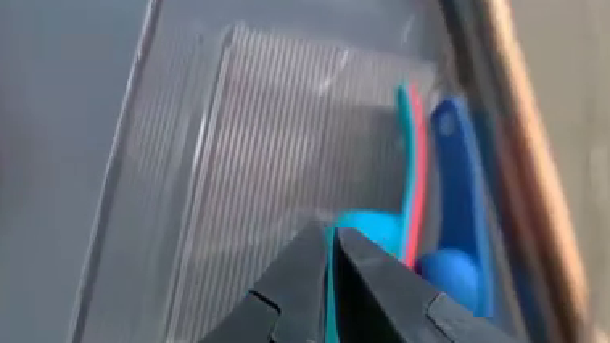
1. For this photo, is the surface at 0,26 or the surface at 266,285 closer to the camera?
The surface at 266,285
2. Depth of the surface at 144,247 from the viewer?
22.3 centimetres
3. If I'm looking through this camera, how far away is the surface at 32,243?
21.8 centimetres
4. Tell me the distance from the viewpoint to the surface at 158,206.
22.8 centimetres
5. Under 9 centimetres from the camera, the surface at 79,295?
No
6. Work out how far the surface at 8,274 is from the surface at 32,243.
1.5 centimetres
